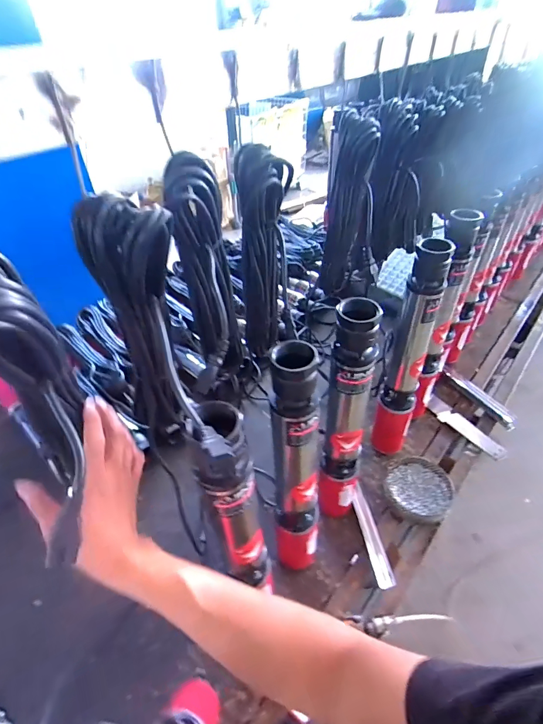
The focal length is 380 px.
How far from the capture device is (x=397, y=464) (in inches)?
35.06

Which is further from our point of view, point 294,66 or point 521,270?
point 521,270

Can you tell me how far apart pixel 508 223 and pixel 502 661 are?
66.75 inches

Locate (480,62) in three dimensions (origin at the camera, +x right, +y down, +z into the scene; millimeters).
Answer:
(519, -743, 932)

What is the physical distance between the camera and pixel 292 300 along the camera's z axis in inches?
55.01

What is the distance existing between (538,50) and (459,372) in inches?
34.62

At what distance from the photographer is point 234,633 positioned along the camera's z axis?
1.157 feet

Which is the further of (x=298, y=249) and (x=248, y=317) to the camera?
(x=298, y=249)

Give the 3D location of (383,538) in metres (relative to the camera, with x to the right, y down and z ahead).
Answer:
(0.237, 0.374, 0.797)

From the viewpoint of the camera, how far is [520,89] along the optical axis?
3.387 ft

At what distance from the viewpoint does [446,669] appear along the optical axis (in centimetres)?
29.0

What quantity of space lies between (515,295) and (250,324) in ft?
4.616

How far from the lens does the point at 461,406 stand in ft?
3.506

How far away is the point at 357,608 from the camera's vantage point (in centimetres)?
70.5

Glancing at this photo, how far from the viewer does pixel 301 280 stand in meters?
1.467

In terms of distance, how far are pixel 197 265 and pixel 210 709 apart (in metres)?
0.669

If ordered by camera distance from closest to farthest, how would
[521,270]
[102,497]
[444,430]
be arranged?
[102,497]
[444,430]
[521,270]

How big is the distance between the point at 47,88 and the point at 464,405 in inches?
43.57

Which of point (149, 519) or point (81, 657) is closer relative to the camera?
point (81, 657)

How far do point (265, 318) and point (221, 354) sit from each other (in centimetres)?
21.8

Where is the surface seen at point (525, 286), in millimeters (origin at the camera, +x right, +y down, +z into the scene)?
(1037, -308, 1537)

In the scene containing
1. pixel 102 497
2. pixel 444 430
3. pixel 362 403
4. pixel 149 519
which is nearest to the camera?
pixel 102 497

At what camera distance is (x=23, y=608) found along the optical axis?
28.93 inches
